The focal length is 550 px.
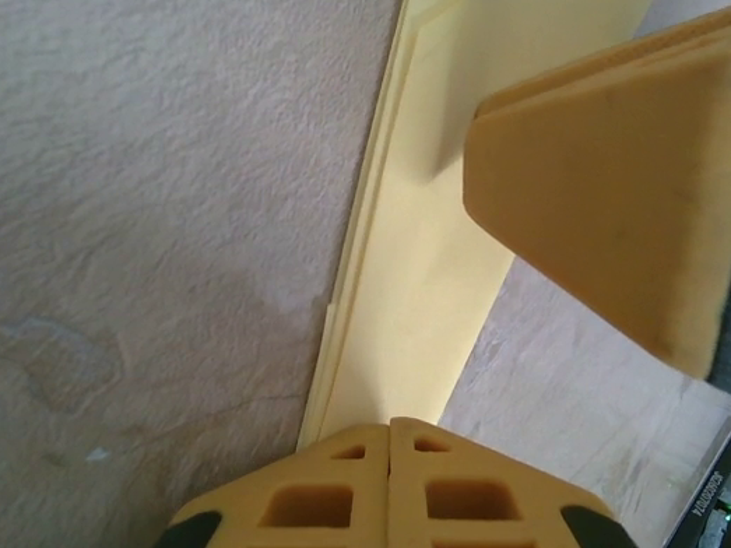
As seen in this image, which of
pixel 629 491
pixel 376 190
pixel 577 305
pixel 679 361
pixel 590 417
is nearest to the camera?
pixel 679 361

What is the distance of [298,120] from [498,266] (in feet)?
0.18

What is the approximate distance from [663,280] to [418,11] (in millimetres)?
50

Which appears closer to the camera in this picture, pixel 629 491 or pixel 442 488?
pixel 442 488

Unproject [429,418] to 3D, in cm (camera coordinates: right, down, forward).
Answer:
(1.3, 2.8, 10.8)

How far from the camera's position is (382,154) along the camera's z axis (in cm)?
8.0

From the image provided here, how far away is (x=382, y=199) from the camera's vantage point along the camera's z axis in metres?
0.08

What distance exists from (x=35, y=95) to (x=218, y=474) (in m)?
0.05

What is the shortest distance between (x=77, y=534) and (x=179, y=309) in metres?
0.03

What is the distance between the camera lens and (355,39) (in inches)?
2.82

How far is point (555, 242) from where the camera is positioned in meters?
0.07

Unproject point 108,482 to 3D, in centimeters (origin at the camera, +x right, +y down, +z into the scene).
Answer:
(-3.0, 2.4, 6.6)

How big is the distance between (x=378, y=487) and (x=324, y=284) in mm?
28

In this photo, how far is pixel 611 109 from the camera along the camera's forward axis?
0.06 meters

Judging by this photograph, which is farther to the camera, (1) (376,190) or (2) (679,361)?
(1) (376,190)

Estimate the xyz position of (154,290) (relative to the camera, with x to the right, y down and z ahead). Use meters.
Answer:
(-0.024, 0.002, 0.063)

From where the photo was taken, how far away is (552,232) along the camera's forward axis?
6.9cm

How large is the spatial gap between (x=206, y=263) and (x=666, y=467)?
28.4 centimetres

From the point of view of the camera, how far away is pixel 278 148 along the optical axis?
0.07 meters

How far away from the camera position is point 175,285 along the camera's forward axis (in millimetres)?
64

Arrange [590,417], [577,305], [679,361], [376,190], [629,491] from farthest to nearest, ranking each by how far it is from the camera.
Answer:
[629,491] > [590,417] > [577,305] > [376,190] > [679,361]

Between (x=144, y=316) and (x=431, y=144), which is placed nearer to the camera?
(x=144, y=316)

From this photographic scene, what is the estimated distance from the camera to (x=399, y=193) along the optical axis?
8.4 cm
